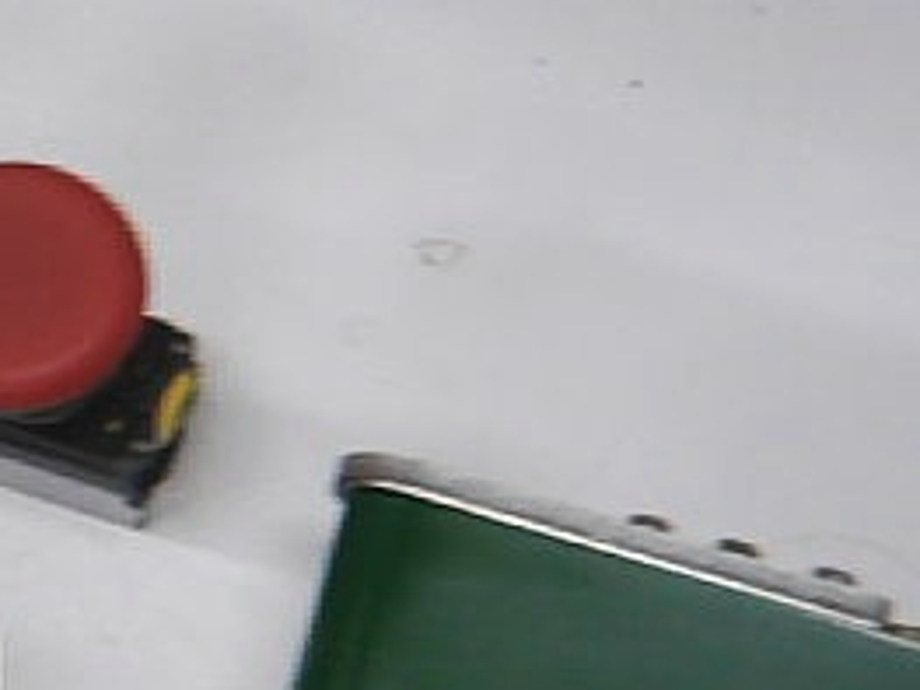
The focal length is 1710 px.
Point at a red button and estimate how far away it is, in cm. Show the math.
Location: (15, 278)
Opposite edges: (12, 166), (12, 411)
Size in the image = 411 - 166 = 245 px
Real size ≈ 3.6 cm
Distance = focal length * real size / size in the image = 1710 * 3.6 / 245 = 25.1 cm
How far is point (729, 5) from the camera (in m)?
0.36
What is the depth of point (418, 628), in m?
0.24
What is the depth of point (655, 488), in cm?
31.9
